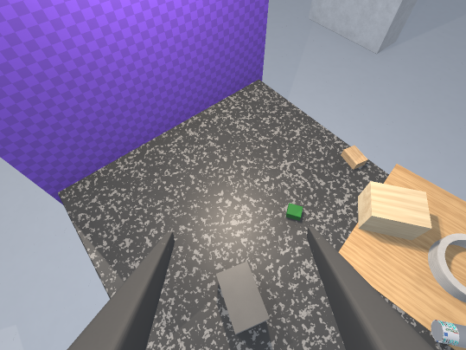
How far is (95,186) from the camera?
0.490 m

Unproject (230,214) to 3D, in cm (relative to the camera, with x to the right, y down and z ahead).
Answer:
(-0.4, 6.8, 45.3)

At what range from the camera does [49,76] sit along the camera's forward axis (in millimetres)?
348

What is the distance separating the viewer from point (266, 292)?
1.265 ft

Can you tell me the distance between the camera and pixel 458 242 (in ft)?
1.327

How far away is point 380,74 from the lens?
6.050 ft

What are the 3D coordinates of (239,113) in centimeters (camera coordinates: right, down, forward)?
(1.6, -14.0, 58.2)

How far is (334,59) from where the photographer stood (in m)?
1.947

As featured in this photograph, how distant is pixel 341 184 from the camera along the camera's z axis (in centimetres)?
47.9

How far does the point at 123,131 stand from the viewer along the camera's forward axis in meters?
0.486

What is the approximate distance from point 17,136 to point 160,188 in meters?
0.221

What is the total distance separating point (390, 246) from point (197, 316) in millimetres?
316

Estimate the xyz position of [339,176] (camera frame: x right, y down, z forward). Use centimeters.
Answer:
(20.1, 0.2, 48.8)

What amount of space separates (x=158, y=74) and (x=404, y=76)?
1999 millimetres

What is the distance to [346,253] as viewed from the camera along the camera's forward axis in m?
0.410
